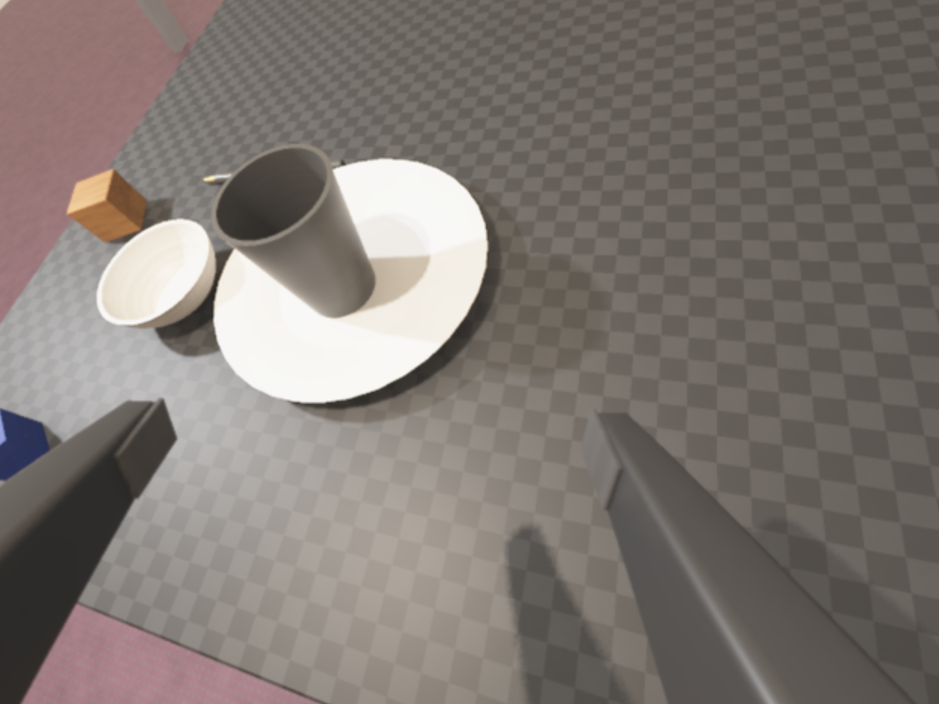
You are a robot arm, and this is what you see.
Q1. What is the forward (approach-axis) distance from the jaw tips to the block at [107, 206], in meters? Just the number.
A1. 0.320

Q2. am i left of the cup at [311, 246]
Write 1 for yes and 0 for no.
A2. 0

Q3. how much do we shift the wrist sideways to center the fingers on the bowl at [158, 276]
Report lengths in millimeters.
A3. 208 left

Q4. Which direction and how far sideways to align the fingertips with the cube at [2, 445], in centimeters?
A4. 26.7 left

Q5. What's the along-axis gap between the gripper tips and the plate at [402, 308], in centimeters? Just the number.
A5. 19.1

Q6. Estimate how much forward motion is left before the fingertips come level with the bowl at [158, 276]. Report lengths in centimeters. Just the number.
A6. 27.0

